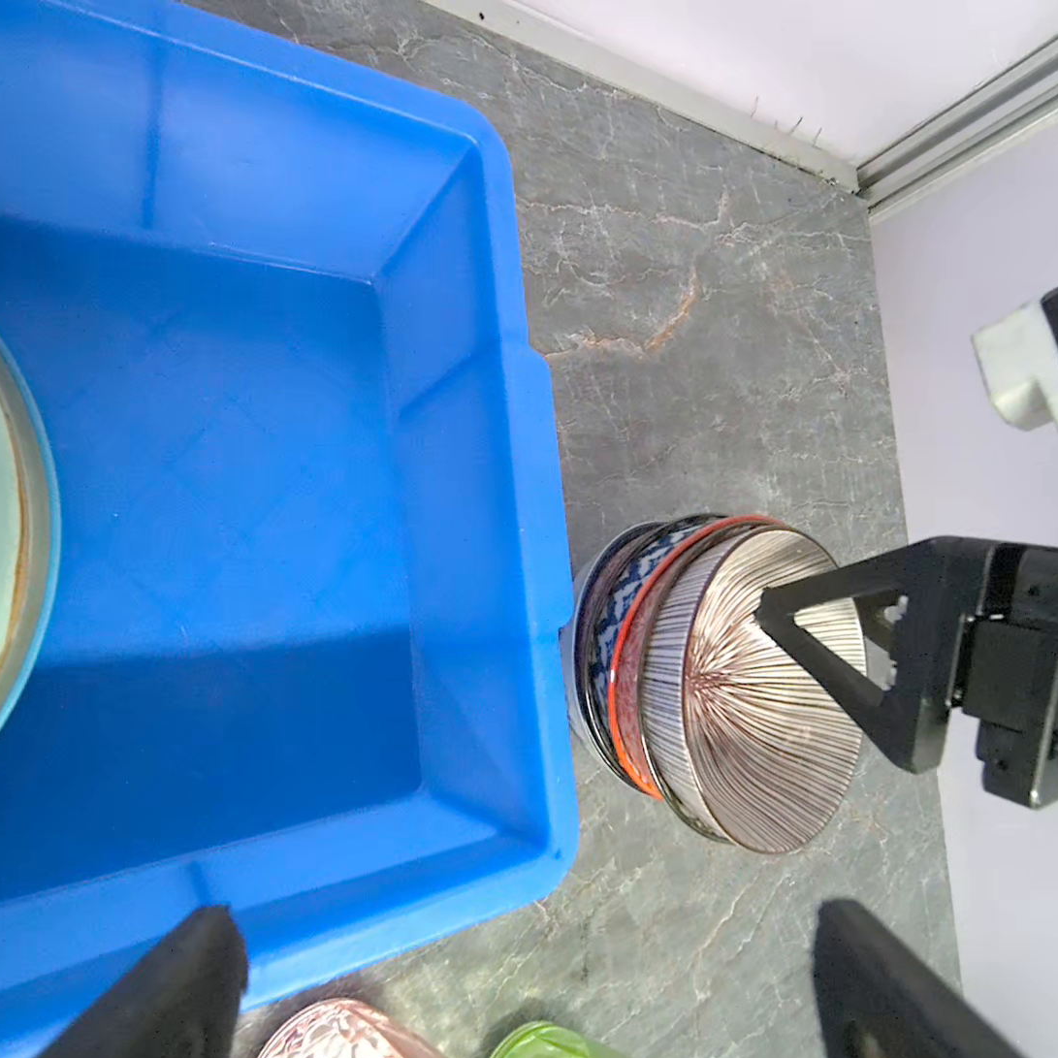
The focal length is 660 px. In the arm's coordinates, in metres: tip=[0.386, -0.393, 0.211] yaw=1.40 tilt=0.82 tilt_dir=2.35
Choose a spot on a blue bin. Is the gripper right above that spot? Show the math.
Blue bin: at (277, 454)
Spot straight below the gripper: (246, 791)
Gap right in the picture ≈ 0.003 m
Gap up in the picture ≈ 0.124 m
Picture right, in the arm's axes = (cos(yaw), sin(yaw)) = (cos(1.40), sin(1.40)) = (0.170, 0.985)
Picture up, in the arm's axes = (-sin(yaw), cos(yaw)) = (-0.985, 0.170)
Move = gap right × picture right + gap up × picture up = 0.003 × (0.170, 0.985) + 0.124 × (-0.985, 0.170) = (-0.122, 0.024) m
Goal = tip + move = (0.386, -0.393) + (-0.122, 0.024) = (0.264, -0.369) m
Length of the move = √((-0.122)² + 0.024²) = 0.124 m
Lined up (within 0.02 m)? 0.124 ≥ 0.02, so no
